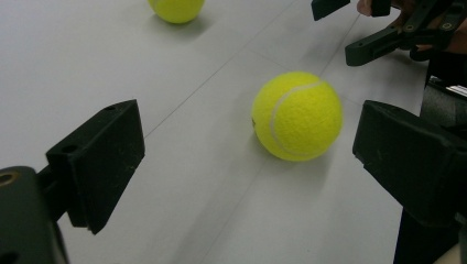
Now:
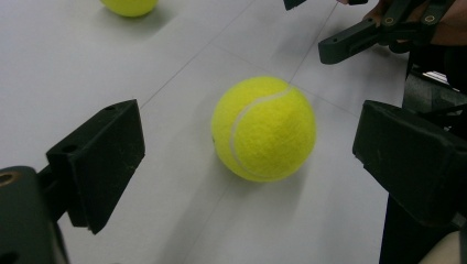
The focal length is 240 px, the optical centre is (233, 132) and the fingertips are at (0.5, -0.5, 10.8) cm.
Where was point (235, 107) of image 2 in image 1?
[276, 94]
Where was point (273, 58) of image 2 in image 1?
[301, 62]
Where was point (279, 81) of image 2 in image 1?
[312, 75]
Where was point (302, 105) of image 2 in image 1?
[331, 94]
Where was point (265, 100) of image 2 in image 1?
[301, 88]
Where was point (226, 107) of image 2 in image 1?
[267, 94]
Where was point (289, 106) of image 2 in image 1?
[321, 93]
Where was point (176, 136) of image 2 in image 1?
[217, 123]
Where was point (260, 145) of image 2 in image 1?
[297, 125]
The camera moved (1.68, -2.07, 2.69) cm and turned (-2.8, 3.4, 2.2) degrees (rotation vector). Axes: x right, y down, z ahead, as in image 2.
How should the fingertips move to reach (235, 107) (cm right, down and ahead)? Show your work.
In image 1: (276, 94)
Lens distortion: small
Without the rotation = (276, 94) rotated by (2.8, -3.4, -2.2) degrees = (260, 81)
Shift in y = 81 - 107 = -26 px
Pixels from centre = 81 - 132 = -51 px
Depth = (focal length * move down - pixels from centre * move ahead) / shift = (240 * (-2.07) - (-51) * 2.69) / (-26) = (-496.8 - (-137.19)) / (-26) = -359.61 / (-26) = 13.8 cm
Right of the camera = (x - centre x) * depth / focal length = (235 - 233) * 13.8 / 240 = 0.1 cm
Down from the camera = (y - centre y) * depth / focal length = (107 - 132) * 13.8 / 240 = -1.4 cm
Offset = (right, down, depth) - fingertips = (0.1, -1.4, 13.8) - (0.5, -0.5, 10.8) = (-0.4, -0.9, 3.0) cm
Would the fingertips close on that exact spot? no
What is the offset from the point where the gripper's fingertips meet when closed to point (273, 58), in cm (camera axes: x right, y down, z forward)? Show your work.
In image 1: (301, 62)
Lens distortion: small
Without the rotation = (301, 62) rotated by (2.8, -3.4, -2.2) degrees = (284, 48)
Shift in x = 284 - 273 = 11 px
Pixels from centre = 284 - 233 = 51 px
Depth = (focal length * move right - pixels from centre * move ahead) / shift = (240 * 1.68 - 51 * 2.69) / 11 = (403.2 - 137.19) / 11 = 266.01 / 11 = 24.2 cm
Right of the camera = (x - centre x) * depth / focal length = (273 - 233) * 24.2 / 240 = 4.0 cm
Down from the camera = (y - centre y) * depth / focal length = (58 - 132) * 24.2 / 240 = -7.5 cm
Offset = (right, down, depth) - fingertips = (4.0, -7.5, 24.2) - (0.5, -0.5, 10.8) = (3.5, -7.0, 13.4) cm
Would the fingertips close on that exact spot? no
